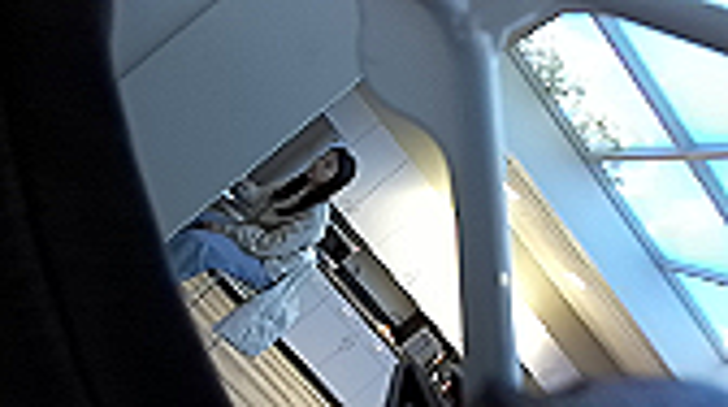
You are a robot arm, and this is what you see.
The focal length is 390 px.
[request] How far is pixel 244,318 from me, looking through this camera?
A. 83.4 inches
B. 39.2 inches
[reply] A.
